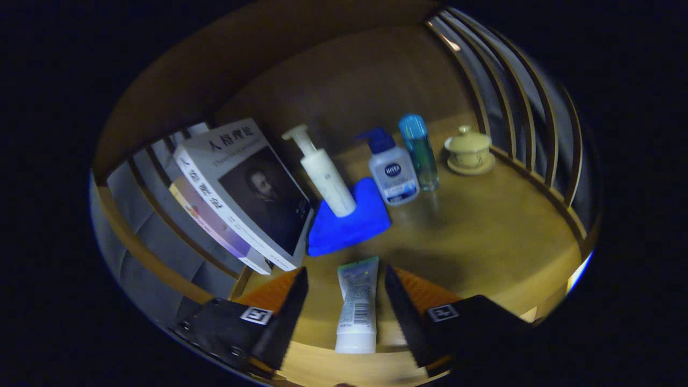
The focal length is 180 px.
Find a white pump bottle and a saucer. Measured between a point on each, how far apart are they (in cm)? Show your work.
White pump bottle: pixel (325, 172), depth ≈ 24.8 cm
Saucer: pixel (471, 171), depth ≈ 23.0 cm
Offset across the image ≈ 23.0 cm
Depth offset = 24.8 − 23.0 = 1.8 cm
Distance = √(offset across the image² + depth offset²) = √(23.0² + 1.8²) = 23.1 cm
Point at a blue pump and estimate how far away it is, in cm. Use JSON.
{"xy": [394, 172], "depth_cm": 22.8}
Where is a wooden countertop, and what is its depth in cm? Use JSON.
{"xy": [484, 242], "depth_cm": 15.4}
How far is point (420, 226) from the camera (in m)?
0.222
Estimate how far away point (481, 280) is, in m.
0.122
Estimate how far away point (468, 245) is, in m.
0.163
